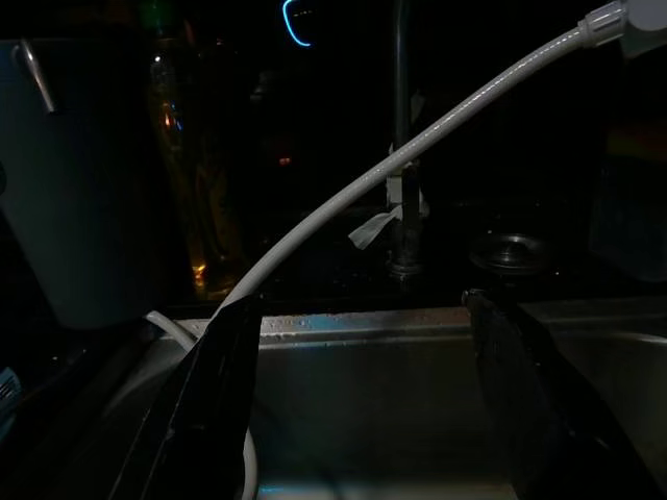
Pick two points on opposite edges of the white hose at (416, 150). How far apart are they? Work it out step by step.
Physical size: about 25.7 cm
Edge pixels: (233, 288), (581, 28)
Apparent size = sqrt((581 - 233)^2 + (288 - 28)^2) = 434 px
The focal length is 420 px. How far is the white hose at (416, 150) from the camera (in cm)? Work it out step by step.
Distance from the camera = focal length * physical size / apparent size = 420 * 25.7 / 434 = 24.9 cm
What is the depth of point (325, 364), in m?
0.385
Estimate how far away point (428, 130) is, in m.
0.273
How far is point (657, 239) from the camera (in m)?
0.357
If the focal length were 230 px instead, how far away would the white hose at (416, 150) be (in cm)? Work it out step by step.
Distance from the camera = focal length * physical size / apparent size = 230 * 25.7 / 434 = 13.6 cm
